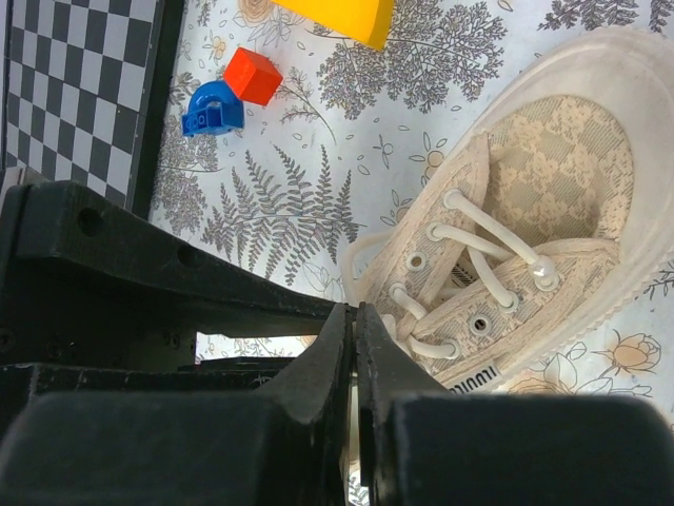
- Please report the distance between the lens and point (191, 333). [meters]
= 0.187
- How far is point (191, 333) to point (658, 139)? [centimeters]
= 18.7
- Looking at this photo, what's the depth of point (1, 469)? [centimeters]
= 3.2
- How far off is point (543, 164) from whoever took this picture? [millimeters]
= 185
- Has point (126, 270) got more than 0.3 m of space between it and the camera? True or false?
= False.
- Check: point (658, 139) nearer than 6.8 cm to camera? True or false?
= False.
